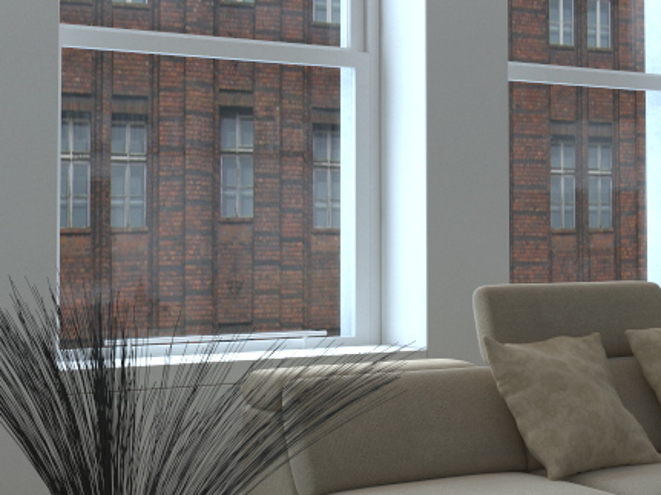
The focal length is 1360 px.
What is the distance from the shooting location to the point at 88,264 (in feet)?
16.0

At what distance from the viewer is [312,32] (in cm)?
535

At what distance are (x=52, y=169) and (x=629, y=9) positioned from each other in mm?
2996

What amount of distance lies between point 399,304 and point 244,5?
1.31 m

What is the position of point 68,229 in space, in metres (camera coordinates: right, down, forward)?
(-0.92, -0.07, 4.82)

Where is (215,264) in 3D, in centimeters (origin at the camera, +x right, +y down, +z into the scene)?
(-43, 6, 511)

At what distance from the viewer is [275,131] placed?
5.23m

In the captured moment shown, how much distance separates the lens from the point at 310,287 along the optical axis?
531cm

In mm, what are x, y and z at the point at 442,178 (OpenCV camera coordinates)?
(432, -266, 5217)

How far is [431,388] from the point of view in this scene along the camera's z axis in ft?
13.7

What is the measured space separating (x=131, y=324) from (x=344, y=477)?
135cm

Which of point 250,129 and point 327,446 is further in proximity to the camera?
point 250,129

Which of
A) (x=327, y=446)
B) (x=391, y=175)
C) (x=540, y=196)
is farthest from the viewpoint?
(x=540, y=196)

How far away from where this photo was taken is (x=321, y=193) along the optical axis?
534cm

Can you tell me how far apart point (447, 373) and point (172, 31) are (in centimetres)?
172

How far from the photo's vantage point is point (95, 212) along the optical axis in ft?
16.0

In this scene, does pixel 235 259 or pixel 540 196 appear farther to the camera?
pixel 540 196

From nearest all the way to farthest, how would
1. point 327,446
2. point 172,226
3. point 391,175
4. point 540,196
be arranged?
point 327,446 → point 172,226 → point 391,175 → point 540,196

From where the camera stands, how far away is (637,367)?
4624 mm

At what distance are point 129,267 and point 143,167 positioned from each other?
14.3 inches

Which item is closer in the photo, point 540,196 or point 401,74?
point 401,74

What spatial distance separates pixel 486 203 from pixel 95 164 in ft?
5.00

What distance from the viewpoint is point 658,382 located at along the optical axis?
14.7 ft
